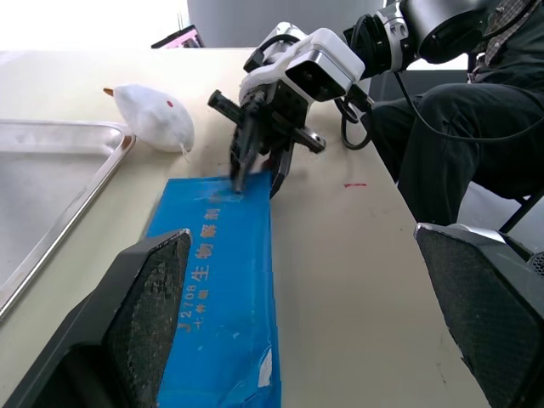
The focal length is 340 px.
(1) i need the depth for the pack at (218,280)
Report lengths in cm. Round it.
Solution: 19 centimetres.
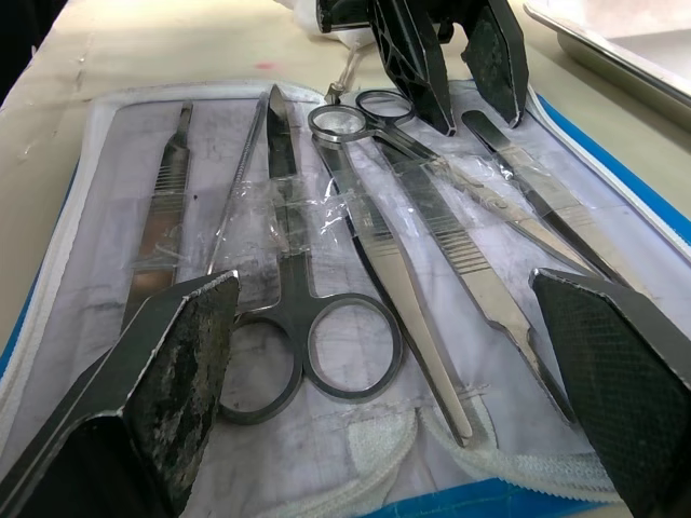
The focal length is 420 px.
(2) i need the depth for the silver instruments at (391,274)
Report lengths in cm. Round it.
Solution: 11 centimetres.
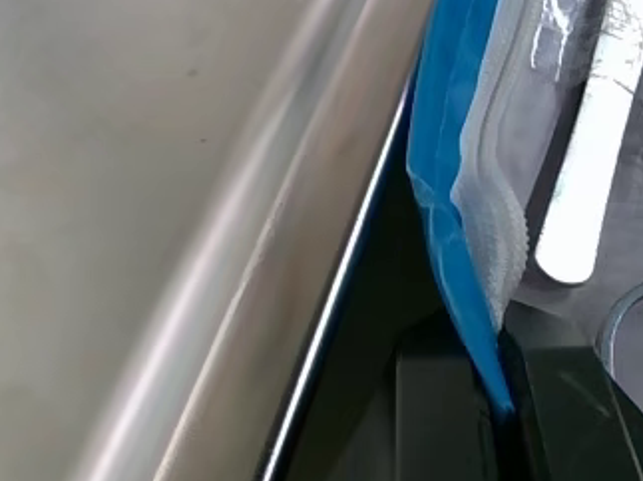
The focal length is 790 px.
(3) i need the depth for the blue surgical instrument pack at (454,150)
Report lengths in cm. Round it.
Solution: 9 centimetres.
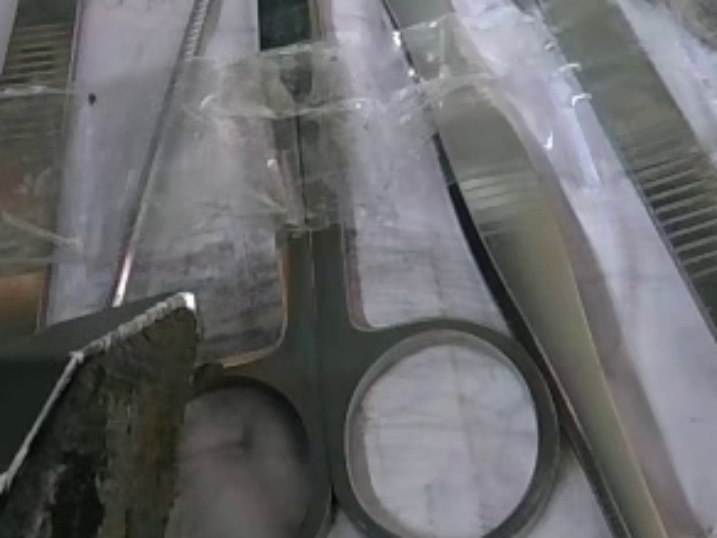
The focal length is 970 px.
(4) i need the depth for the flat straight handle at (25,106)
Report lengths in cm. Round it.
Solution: 14 centimetres.
